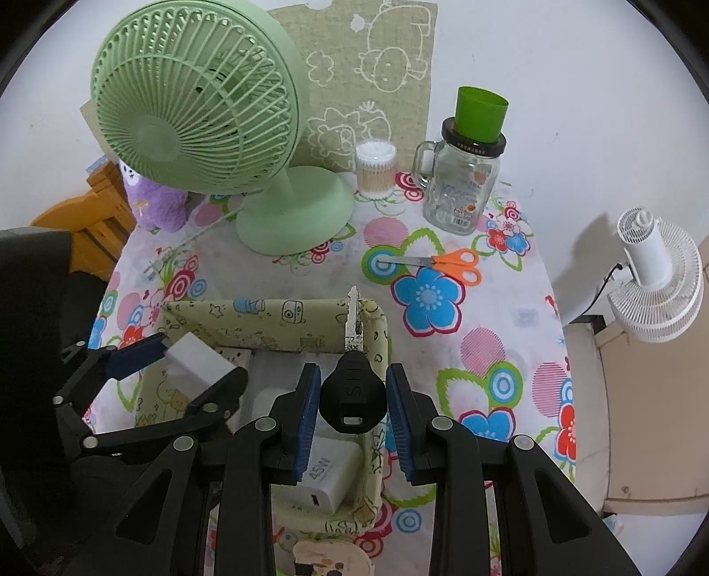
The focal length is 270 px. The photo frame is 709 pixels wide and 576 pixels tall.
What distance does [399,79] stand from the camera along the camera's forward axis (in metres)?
0.28

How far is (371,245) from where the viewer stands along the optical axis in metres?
0.34

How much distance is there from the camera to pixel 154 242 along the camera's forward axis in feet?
1.27

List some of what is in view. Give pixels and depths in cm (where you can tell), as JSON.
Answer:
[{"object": "counter", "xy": [487, 328], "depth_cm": 28.1}, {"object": "white fan", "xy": [655, 283]}, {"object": "glass mug-jar", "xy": [461, 190]}, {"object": "green desk fan", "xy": [199, 115], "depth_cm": 12.7}, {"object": "key", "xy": [353, 390], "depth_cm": 11.8}, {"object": "green cup", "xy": [480, 115], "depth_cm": 19.5}]

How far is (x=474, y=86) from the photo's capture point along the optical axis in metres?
0.27

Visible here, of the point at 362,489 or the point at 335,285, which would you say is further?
the point at 335,285

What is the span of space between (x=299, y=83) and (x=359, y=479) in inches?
10.87

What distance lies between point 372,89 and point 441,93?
9.8cm

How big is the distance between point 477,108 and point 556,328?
0.27 m

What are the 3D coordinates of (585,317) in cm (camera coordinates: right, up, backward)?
(114.2, -7.1, -97.5)

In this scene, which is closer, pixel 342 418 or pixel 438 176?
pixel 342 418

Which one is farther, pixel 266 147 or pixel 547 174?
pixel 547 174

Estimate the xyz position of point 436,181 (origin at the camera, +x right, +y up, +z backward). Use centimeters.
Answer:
(9.9, 14.4, -29.0)

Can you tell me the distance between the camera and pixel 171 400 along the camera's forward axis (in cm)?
20.0

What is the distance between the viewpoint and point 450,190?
0.926 ft

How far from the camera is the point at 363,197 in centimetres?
38.6

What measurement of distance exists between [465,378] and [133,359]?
292 millimetres

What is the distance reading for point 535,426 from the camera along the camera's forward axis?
8.83 inches
